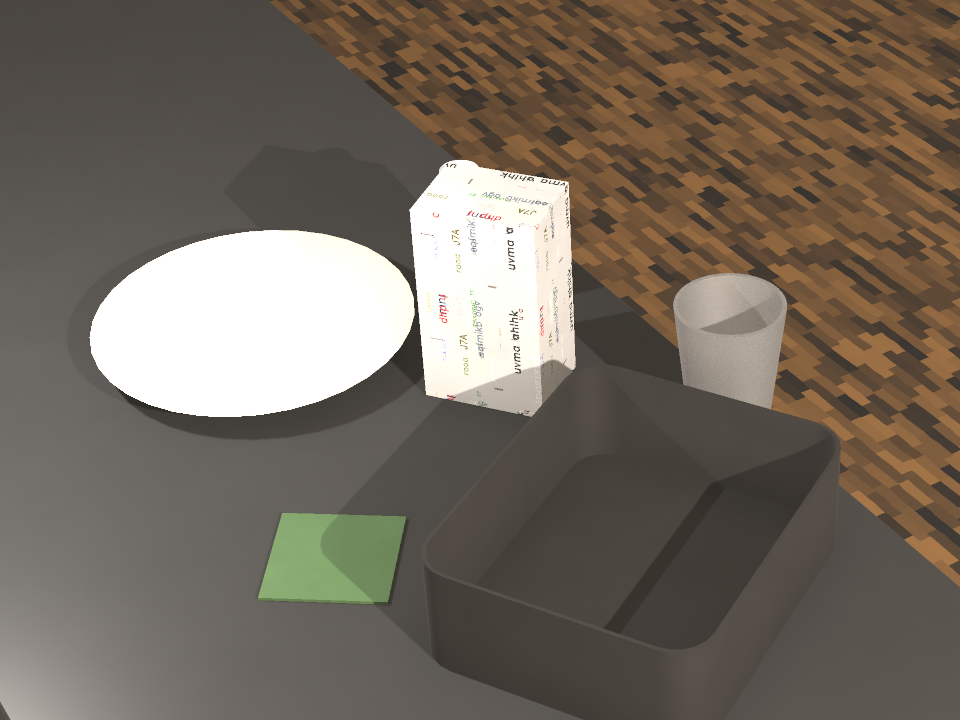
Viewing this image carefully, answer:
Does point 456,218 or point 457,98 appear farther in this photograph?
point 457,98

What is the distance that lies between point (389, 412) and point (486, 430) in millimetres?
76

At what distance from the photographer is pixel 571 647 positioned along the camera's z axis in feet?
4.20

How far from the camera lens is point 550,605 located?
1.39 m

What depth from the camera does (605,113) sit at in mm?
3299

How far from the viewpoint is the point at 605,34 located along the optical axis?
138.11 inches

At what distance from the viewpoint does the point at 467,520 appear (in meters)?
1.38

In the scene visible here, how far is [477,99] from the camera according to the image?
3357mm

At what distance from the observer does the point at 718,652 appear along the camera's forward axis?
4.137 ft

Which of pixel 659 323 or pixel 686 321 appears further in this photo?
pixel 659 323

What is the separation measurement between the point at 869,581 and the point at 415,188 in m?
0.60

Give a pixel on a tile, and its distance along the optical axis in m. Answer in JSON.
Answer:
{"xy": [333, 558], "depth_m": 1.442}

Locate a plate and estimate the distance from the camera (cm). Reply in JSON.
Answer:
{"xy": [252, 323], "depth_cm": 166.9}

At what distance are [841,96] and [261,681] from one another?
7.059ft

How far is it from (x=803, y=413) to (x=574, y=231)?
516mm

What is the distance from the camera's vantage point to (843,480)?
8.396ft

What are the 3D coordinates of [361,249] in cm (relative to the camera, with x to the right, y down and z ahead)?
(-9.4, -8.8, 171.3)

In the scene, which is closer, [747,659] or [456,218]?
[747,659]

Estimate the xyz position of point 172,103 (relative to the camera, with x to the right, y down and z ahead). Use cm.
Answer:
(-28.1, -23.4, 197.0)
